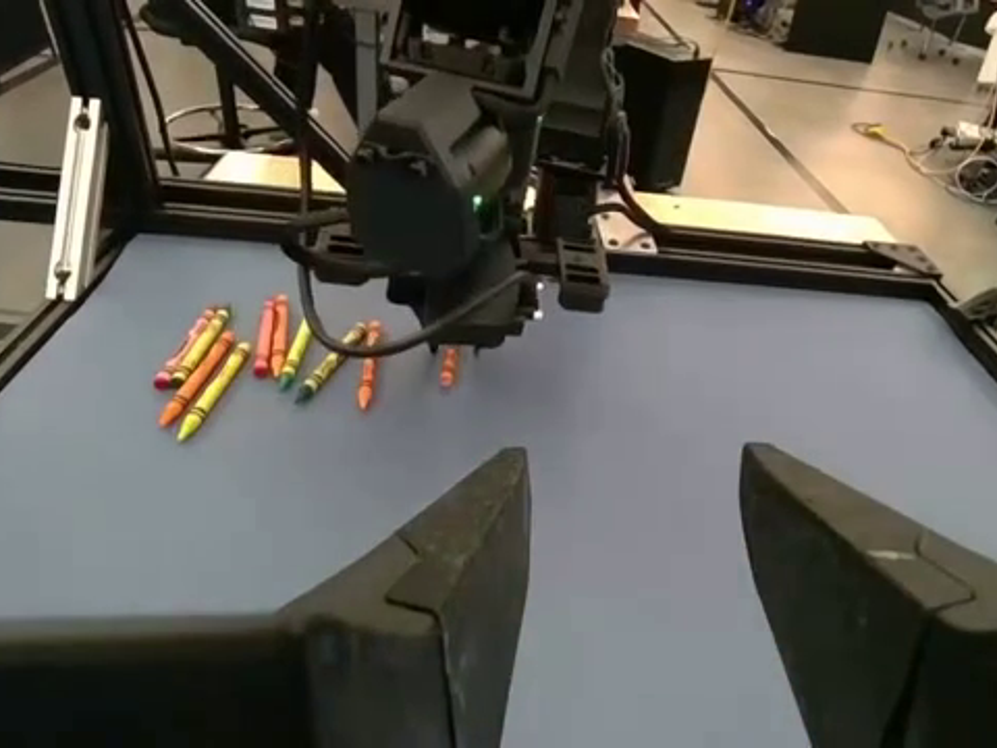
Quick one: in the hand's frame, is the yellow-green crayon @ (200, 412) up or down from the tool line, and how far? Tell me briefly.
You'd move 108 mm down.

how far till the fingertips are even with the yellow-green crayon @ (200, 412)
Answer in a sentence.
For the fingertips to be even with the yellow-green crayon @ (200, 412), the arm must advance 265 mm.

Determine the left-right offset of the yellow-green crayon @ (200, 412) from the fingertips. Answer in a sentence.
Seen from the wrist camera, the yellow-green crayon @ (200, 412) is offset from the fingertips by 228 mm to the left.

